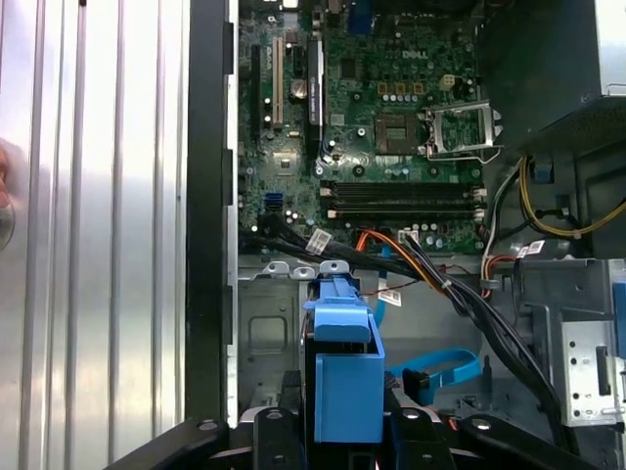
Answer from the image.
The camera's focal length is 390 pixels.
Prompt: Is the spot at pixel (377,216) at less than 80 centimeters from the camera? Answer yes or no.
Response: Yes

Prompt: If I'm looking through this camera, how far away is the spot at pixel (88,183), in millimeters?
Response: 381 millimeters

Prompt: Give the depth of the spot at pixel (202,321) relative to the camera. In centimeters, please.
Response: 20.4 centimeters

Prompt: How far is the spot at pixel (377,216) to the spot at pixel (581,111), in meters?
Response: 0.173 meters

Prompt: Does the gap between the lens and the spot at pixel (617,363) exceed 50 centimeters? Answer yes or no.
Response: No

